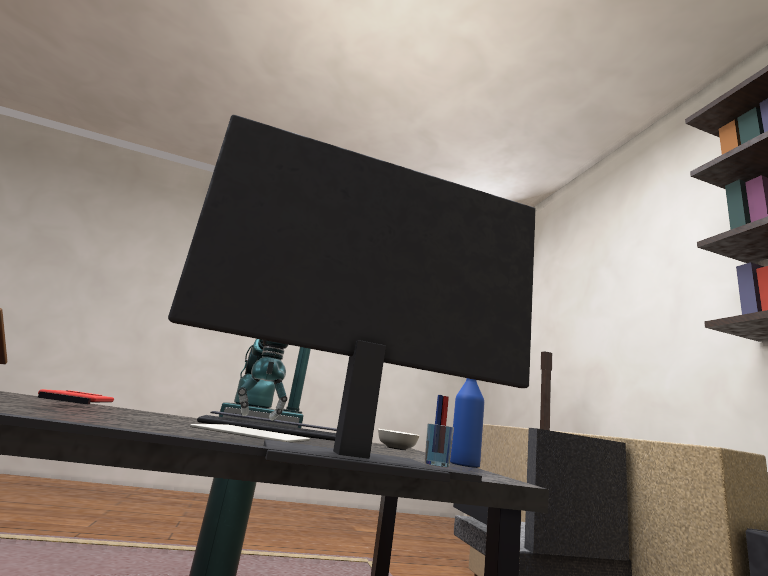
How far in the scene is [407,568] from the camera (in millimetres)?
2515

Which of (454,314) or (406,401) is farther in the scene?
(406,401)

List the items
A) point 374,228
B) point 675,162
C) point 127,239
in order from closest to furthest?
point 374,228 → point 675,162 → point 127,239

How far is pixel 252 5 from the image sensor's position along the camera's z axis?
8.093 feet

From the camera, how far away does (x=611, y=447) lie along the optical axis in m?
1.577

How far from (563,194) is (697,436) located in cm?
223.4

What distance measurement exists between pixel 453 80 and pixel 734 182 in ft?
5.596

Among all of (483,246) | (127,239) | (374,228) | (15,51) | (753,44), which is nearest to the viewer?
(374,228)

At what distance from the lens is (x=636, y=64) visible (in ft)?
8.104

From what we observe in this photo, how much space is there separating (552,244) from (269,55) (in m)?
2.717

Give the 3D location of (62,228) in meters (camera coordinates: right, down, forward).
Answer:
(-2.980, -0.551, 3.828)

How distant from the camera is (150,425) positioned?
934mm

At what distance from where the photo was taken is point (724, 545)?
1228 millimetres

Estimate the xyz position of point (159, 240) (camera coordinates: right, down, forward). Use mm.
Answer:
(-2201, -466, 4050)

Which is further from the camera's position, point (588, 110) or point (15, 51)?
point (15, 51)

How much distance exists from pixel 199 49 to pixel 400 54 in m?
1.396

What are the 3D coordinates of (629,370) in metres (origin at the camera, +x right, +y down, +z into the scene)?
(1.556, 0.523, 2.618)

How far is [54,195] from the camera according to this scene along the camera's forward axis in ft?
12.728

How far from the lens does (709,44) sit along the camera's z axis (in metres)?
2.290

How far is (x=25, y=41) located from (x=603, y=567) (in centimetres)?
463.9

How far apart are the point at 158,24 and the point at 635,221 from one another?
3.442m

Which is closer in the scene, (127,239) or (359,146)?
(359,146)

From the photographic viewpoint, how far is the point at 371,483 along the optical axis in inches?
30.07
